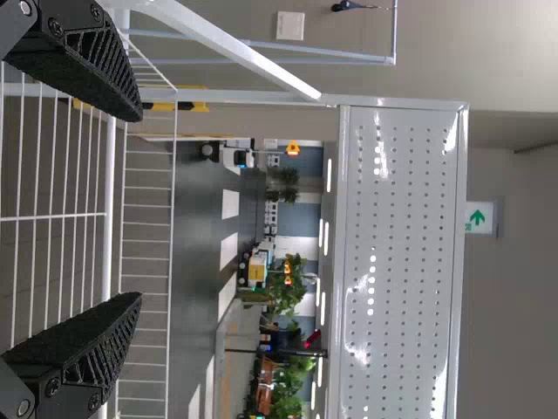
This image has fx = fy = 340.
Question: distance from pixel [531, 258] to pixel [384, 111]?
A: 100 centimetres
B: 46 centimetres
C: 217 centimetres
Answer: C

Question: does pixel [536, 232] sit further than 110 centimetres away from the lens
A: Yes
B: No
Answer: A

Question: I need to know: is pixel [415, 286] over 31 centimetres from the camera?
A: No
B: Yes
Answer: B

